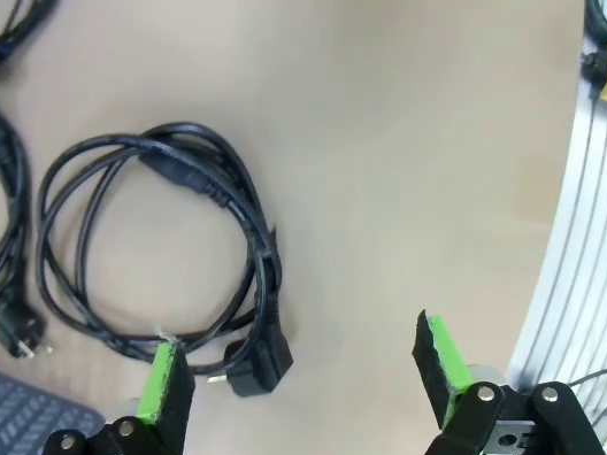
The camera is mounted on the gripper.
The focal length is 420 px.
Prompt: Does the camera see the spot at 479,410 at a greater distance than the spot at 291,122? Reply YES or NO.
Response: NO

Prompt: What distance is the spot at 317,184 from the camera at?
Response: About 252 millimeters

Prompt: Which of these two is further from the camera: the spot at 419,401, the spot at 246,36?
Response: The spot at 419,401

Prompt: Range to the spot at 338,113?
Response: About 244 millimeters

